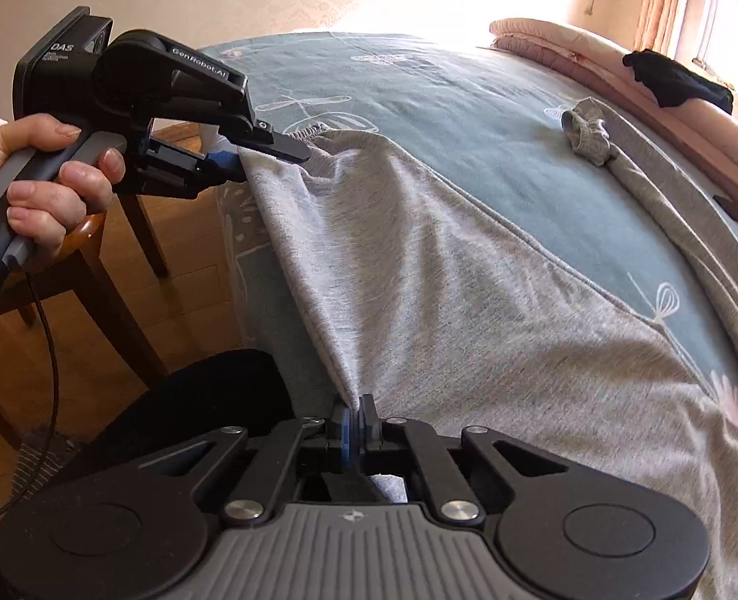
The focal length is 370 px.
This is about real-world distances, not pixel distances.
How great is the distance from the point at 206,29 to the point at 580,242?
144.0 cm

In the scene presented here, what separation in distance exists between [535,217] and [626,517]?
0.279 metres

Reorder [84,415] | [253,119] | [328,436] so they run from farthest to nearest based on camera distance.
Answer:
[84,415] > [253,119] > [328,436]

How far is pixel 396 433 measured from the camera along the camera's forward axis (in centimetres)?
9.7

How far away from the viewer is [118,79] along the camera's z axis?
0.124m

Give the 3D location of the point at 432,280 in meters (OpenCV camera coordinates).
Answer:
(0.038, -0.012, 0.216)

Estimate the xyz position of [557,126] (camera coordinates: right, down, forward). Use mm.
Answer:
(286, -265, 458)

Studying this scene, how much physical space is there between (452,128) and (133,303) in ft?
2.659

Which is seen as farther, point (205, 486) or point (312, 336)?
point (312, 336)

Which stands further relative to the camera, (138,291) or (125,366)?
(138,291)

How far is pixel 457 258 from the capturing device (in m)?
0.227

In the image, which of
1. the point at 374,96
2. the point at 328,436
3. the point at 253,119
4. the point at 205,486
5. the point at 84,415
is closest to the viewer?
the point at 205,486

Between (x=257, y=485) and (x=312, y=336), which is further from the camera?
(x=312, y=336)

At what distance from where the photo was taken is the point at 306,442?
0.093m

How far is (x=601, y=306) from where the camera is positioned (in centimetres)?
21.5

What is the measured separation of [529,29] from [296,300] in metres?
1.295

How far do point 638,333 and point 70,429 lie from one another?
987 mm

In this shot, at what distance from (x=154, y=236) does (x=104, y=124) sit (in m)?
0.691

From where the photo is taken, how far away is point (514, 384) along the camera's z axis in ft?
0.583

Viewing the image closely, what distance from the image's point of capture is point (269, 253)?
23.2 centimetres

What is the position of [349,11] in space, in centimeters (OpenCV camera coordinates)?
(-6.4, -120.7, 117.7)

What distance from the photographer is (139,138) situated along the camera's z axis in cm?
16.2

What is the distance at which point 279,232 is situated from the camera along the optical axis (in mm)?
207
